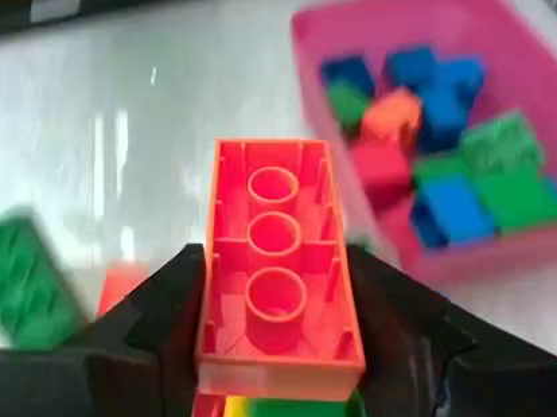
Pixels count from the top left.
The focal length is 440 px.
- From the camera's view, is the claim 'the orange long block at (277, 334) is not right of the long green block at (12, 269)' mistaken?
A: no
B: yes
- B
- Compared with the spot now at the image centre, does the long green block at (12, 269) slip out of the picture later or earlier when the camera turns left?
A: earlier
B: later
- B
